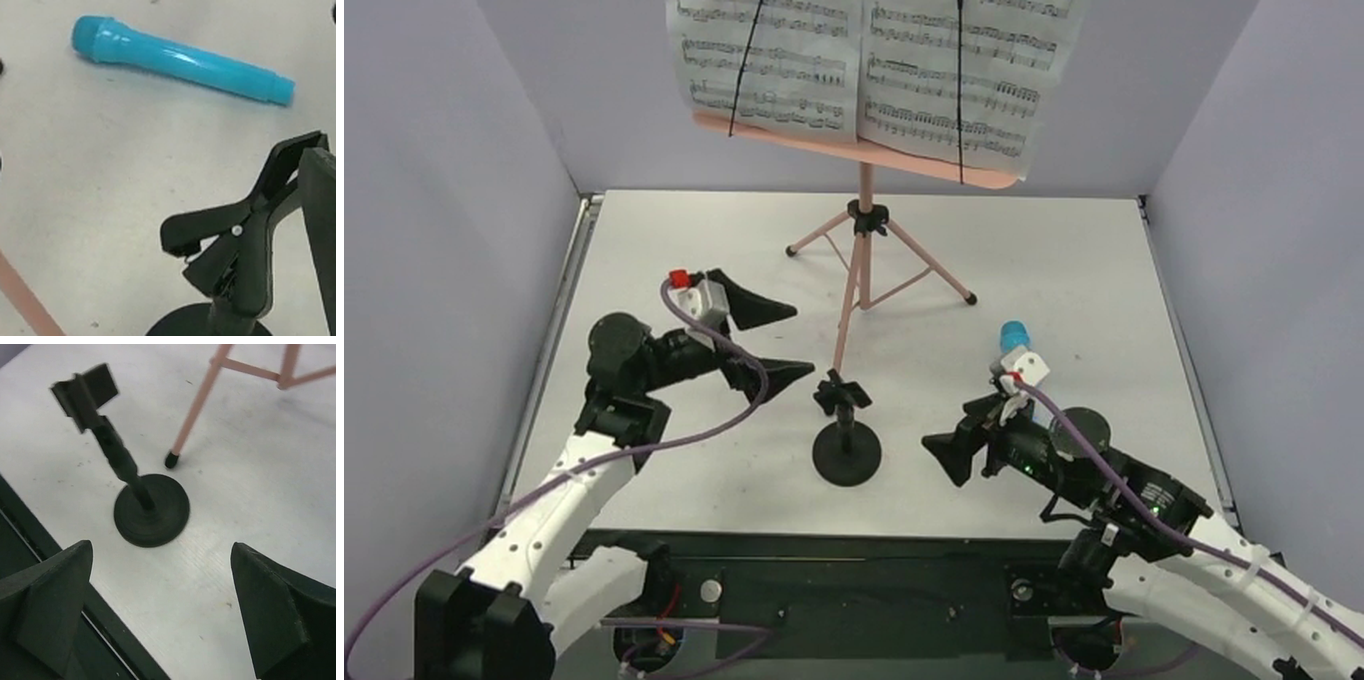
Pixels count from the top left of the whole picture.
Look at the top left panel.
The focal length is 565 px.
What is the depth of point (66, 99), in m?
0.567
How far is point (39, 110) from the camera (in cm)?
55.5
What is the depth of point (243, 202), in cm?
21.4
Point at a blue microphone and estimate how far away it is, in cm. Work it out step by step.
Position in the image: (182, 60)
Endpoints: (72, 32), (293, 85)
Span in the image = √((293 − 72)² + (85 − 32)²) = 227 px
Actual span ≈ 23.1 cm
Distance from the camera = focal length × actual span / span in the image = 565 × 23.1 / 227 = 57.5 cm
